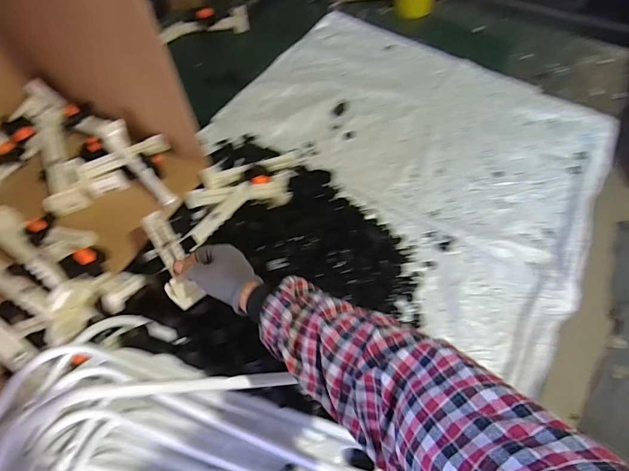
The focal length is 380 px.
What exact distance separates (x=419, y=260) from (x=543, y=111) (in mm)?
547

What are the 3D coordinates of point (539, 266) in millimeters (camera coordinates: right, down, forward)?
(432, 60, 735)

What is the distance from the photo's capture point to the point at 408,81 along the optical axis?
0.99 metres

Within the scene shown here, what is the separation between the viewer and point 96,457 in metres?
0.55

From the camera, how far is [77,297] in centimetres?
64.4

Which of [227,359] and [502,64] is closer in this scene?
[227,359]

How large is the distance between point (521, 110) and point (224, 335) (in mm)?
883

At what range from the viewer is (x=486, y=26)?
3.765ft

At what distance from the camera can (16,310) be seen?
647mm

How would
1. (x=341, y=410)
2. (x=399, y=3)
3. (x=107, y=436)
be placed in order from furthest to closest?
(x=399, y=3) → (x=107, y=436) → (x=341, y=410)

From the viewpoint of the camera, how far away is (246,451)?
1.836 ft

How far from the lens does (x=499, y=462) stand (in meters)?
0.21

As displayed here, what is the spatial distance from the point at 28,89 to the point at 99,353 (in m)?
0.65

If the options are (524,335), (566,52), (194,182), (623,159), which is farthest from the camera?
(623,159)

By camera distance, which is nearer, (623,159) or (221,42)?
(221,42)

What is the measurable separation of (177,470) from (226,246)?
33.2 centimetres

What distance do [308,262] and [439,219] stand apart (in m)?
0.30

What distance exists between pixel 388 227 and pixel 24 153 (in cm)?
80.7

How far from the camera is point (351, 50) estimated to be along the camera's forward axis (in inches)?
41.81

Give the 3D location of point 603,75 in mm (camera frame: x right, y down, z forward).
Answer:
(748, -416, 992)

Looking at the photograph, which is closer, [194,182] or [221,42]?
[194,182]

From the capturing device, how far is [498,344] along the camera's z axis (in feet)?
2.15

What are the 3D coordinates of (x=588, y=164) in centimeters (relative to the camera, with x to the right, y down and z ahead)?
(60.7, -15.7, 84.8)
